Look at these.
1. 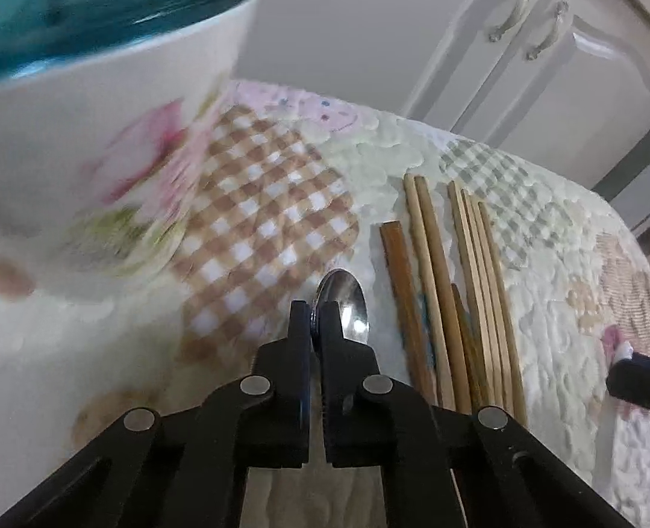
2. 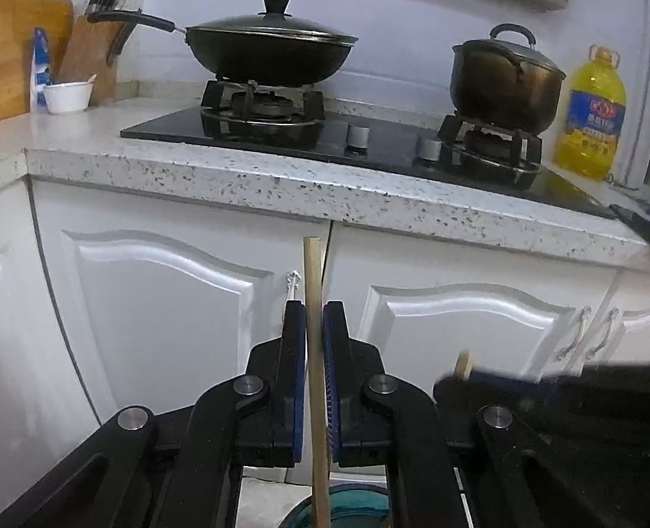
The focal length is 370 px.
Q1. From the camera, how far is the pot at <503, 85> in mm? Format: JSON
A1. {"value_mm": 522}

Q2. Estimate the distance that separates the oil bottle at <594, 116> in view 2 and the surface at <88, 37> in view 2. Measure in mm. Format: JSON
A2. {"value_mm": 1219}

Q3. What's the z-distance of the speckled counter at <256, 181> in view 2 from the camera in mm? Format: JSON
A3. {"value_mm": 379}

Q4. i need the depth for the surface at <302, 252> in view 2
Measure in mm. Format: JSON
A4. {"value_mm": 442}

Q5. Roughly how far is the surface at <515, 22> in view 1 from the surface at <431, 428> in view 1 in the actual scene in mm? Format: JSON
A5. {"value_mm": 508}

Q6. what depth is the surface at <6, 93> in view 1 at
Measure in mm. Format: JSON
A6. {"value_mm": 37}

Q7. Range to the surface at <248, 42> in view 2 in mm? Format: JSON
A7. {"value_mm": 493}

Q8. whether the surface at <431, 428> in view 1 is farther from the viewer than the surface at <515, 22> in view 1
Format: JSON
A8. {"value": false}

